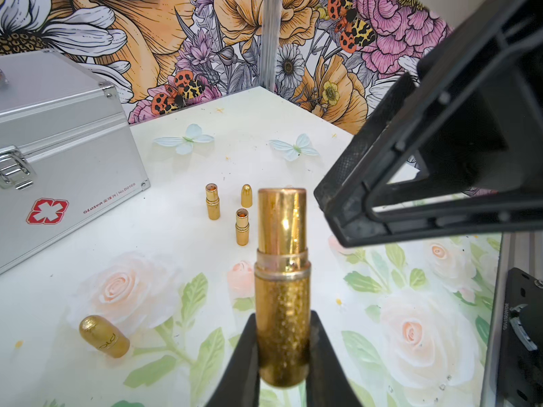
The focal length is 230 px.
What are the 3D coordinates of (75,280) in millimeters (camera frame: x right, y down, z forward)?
(-241, 89, 302)

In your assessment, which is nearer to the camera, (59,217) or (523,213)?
(523,213)

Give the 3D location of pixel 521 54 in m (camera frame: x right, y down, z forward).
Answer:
(0.063, -0.035, 0.052)

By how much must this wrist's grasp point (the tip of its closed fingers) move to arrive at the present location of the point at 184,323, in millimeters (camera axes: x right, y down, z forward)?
(-107, 83, 181)

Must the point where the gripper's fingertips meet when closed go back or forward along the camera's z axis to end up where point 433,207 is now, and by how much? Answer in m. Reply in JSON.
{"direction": "back", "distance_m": 0.030}

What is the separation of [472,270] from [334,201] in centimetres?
42.6

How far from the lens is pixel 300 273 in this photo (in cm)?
7.4

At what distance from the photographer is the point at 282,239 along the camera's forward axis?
7.2 cm

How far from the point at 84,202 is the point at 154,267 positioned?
0.13m

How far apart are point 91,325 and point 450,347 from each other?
39.0 centimetres

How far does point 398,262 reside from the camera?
35.2 centimetres

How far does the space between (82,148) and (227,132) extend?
0.986 ft

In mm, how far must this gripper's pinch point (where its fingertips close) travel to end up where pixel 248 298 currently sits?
217

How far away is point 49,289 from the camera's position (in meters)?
0.29

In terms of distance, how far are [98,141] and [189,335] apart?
257 millimetres

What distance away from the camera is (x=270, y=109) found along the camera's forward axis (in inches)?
25.53

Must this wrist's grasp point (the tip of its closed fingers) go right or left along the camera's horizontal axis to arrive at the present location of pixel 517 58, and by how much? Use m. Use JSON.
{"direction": "right", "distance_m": 0.057}

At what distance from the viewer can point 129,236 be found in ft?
1.14

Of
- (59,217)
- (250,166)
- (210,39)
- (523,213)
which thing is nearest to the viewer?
(523,213)

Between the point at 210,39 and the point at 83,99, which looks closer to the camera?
the point at 83,99

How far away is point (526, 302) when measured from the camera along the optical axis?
1.011 feet

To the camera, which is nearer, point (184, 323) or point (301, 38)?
point (184, 323)

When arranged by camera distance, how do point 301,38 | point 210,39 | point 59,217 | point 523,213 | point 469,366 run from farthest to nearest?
point 301,38 → point 210,39 → point 59,217 → point 469,366 → point 523,213

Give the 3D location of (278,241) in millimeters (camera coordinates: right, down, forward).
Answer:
(2, 11, 72)

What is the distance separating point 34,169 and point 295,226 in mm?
339

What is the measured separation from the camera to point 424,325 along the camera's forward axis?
0.963ft

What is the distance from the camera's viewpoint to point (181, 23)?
0.52m
